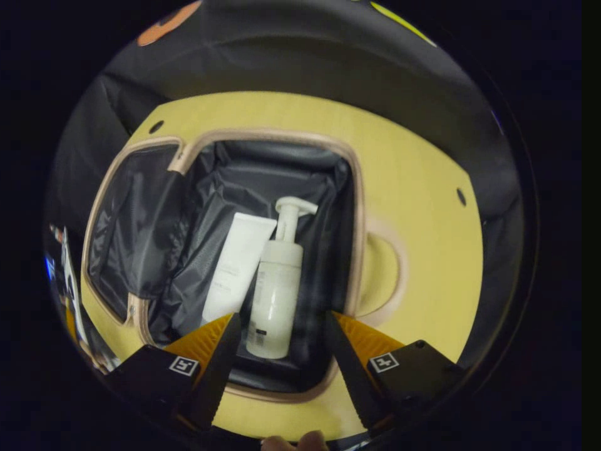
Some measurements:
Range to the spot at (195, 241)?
~234 mm
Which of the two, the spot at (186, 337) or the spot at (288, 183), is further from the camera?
the spot at (288, 183)
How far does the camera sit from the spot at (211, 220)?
~248 mm
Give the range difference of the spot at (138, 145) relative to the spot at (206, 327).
~151 mm
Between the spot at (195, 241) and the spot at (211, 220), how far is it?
~37 mm
